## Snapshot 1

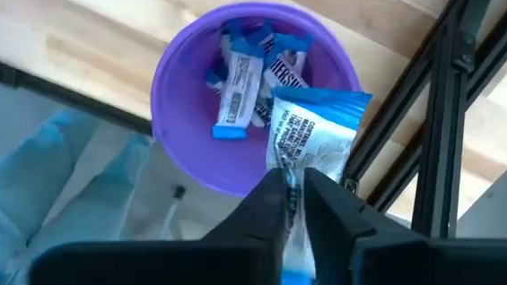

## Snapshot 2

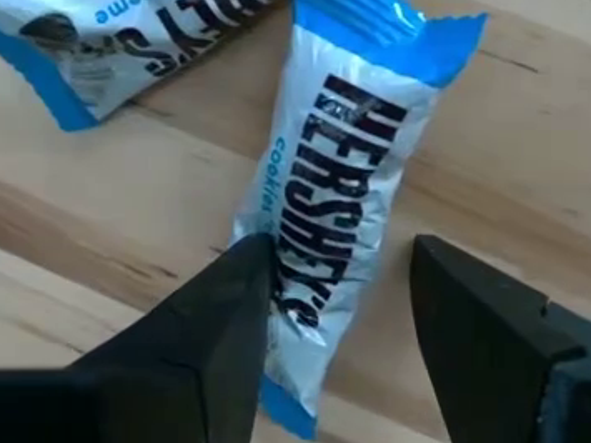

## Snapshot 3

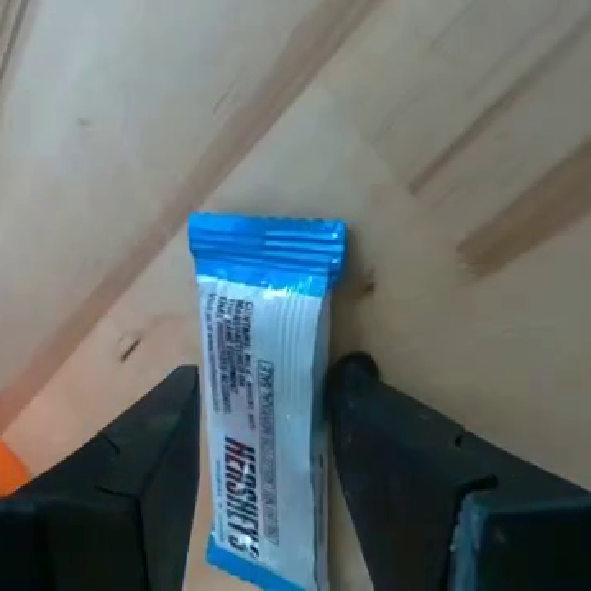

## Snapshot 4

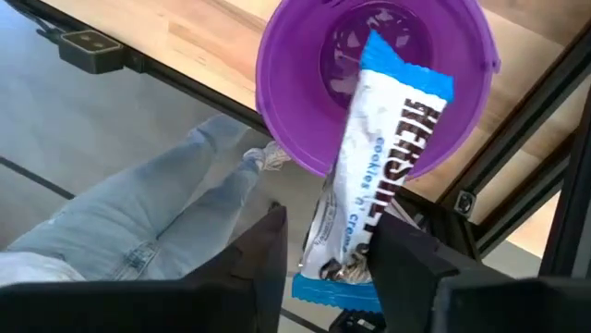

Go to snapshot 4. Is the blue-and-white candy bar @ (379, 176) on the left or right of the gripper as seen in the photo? Right
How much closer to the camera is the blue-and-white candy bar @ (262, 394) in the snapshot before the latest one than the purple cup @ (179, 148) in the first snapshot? 138 mm
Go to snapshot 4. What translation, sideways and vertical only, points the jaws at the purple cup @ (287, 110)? Left 22 mm and up 14 mm
